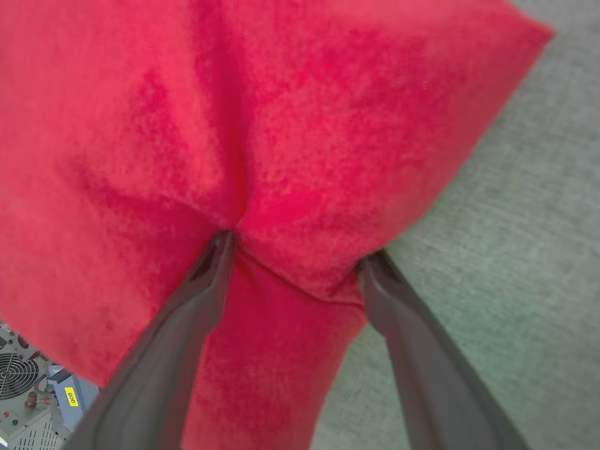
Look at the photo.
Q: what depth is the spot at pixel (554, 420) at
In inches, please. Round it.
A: About 3 in
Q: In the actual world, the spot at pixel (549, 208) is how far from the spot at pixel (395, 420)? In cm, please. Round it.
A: About 8 cm
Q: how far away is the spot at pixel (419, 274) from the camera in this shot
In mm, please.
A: About 83 mm
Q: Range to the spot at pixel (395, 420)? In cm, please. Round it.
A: About 10 cm
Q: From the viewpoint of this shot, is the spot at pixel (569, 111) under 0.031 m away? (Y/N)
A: N
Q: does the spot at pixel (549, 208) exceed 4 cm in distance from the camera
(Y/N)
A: Y
